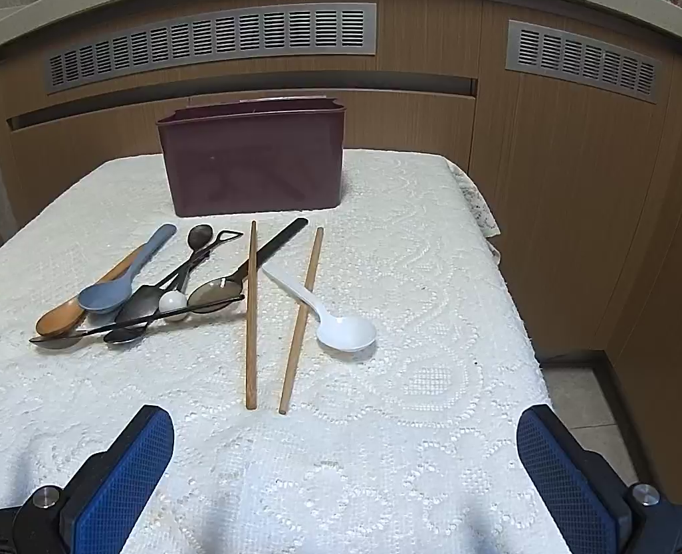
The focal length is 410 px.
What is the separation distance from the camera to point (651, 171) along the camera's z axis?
0.570 m

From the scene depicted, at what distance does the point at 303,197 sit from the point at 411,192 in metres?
0.130

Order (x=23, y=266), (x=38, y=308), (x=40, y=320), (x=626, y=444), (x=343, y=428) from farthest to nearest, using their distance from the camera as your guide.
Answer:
(x=626, y=444) > (x=23, y=266) > (x=38, y=308) > (x=40, y=320) > (x=343, y=428)

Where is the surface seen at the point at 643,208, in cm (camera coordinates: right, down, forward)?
(57.0, -13.3, 61.0)

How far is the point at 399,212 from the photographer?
419 mm

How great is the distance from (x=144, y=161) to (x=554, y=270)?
74.9cm

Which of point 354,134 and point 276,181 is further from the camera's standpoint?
point 354,134

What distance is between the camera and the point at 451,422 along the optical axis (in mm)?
207

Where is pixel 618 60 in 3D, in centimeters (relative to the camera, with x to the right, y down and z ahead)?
(44.3, -35.1, 47.7)

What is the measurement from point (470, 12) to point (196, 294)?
0.526m

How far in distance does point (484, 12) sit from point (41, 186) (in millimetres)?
873

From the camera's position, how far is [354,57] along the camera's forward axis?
1.750 feet

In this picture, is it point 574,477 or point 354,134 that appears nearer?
point 574,477

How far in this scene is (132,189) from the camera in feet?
1.609

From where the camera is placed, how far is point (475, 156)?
0.602 m

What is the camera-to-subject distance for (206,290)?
28.8cm

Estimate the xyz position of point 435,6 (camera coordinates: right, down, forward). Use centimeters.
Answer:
(13.3, -38.7, 48.0)

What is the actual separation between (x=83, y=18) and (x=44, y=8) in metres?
0.086

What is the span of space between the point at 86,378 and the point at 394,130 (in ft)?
1.731

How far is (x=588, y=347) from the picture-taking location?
0.809 m

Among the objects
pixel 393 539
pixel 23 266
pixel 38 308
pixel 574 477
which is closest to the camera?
pixel 574 477

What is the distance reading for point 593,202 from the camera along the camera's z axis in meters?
0.620

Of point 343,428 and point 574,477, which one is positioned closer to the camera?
point 574,477
